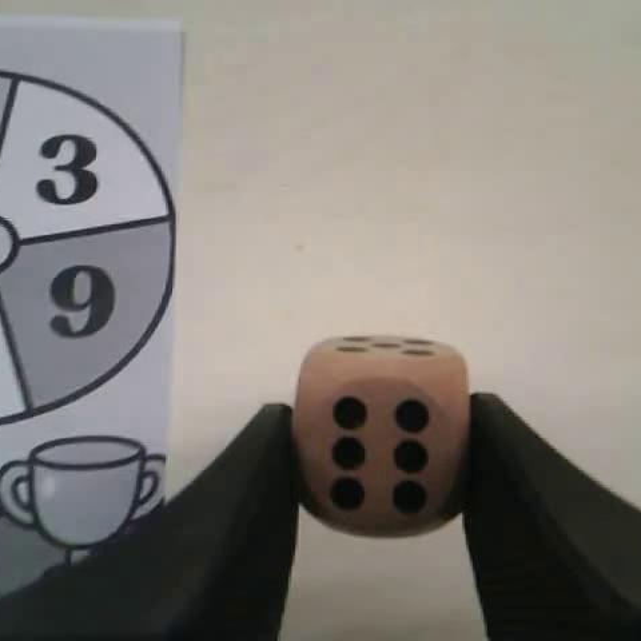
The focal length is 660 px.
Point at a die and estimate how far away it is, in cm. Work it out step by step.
Pixel: (382, 401)
Opposite edges: (293, 436), (469, 436)
Span in pixels = 469 - 293 = 176 px
Real span ≈ 2.9 cm
Depth = focal length * real span / span in pixels = 660 * 2.9 / 176 = 10.9 cm
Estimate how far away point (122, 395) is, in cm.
20.4
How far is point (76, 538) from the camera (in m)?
0.20
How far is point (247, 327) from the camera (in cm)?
21.2
